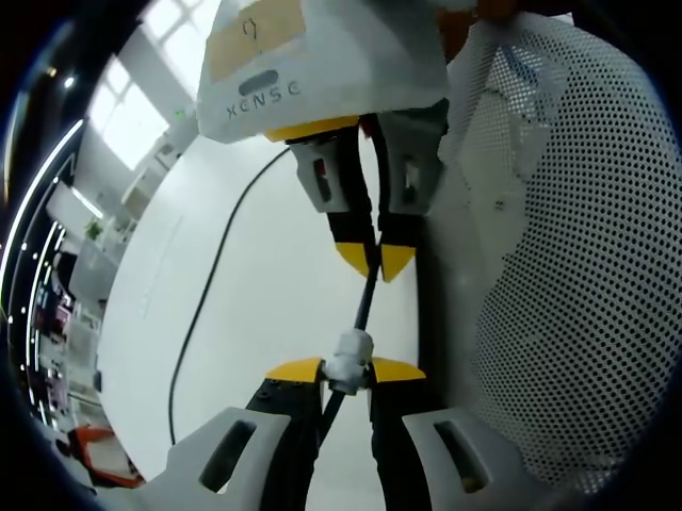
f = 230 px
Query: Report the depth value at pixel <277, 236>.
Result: Maybe 30.4 cm.
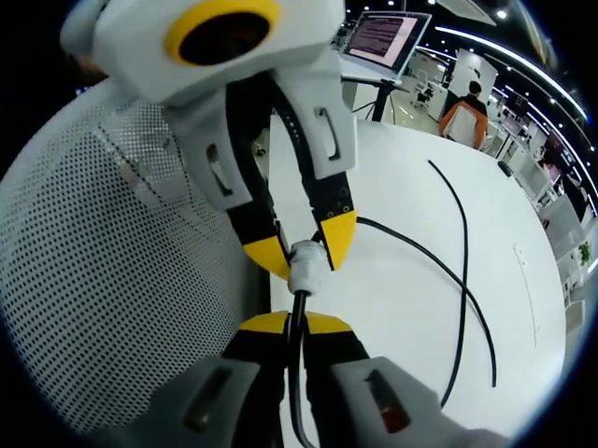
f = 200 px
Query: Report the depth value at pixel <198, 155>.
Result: Maybe 7.5 cm.
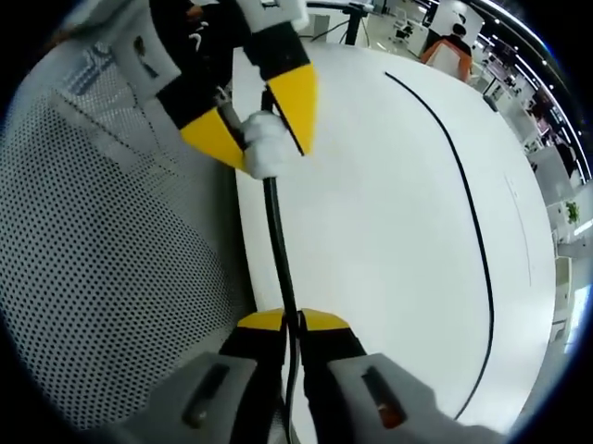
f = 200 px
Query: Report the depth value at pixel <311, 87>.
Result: Maybe 6.5 cm.
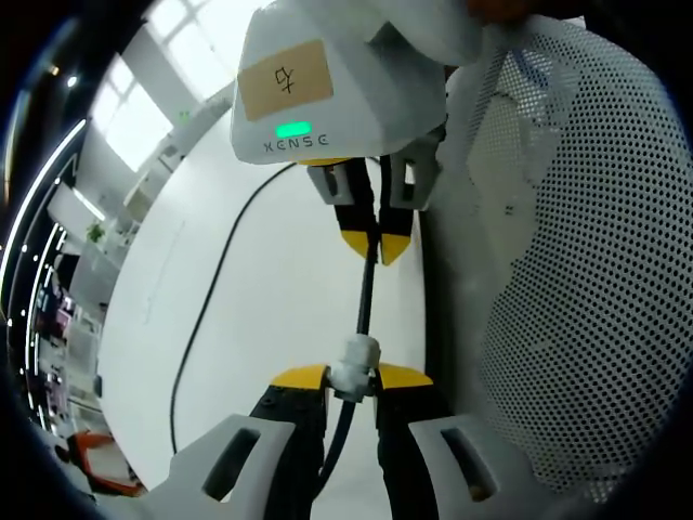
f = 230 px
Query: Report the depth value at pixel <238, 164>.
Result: Maybe 51.6 cm.
